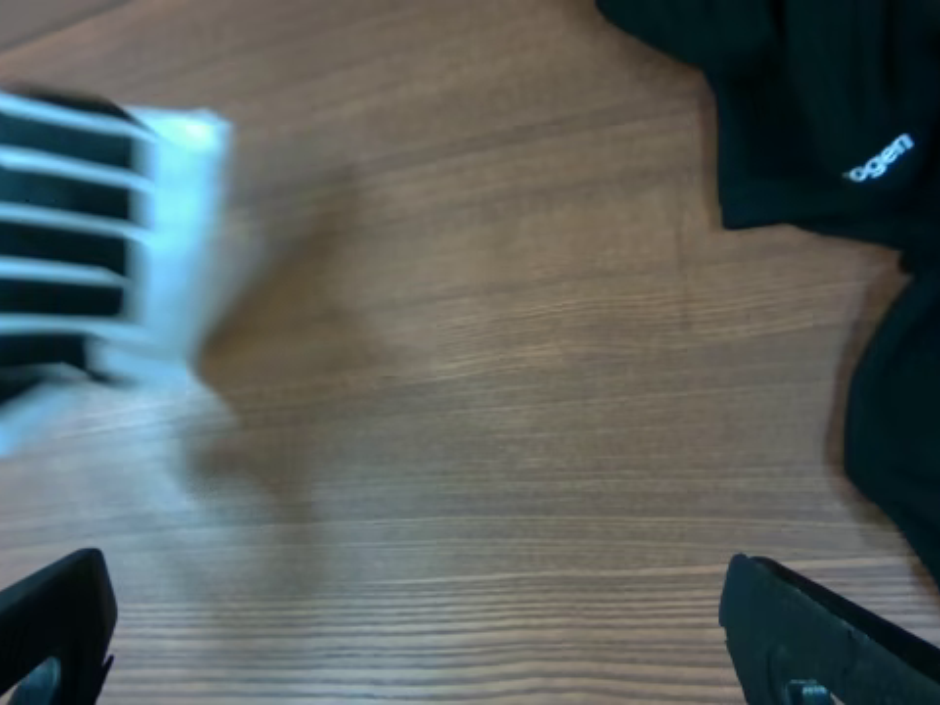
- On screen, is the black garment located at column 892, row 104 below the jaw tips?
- No.
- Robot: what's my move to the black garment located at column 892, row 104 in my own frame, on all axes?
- 21.4 cm to the right, 5.4 cm up, 24.5 cm forward.
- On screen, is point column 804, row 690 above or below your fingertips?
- Below.
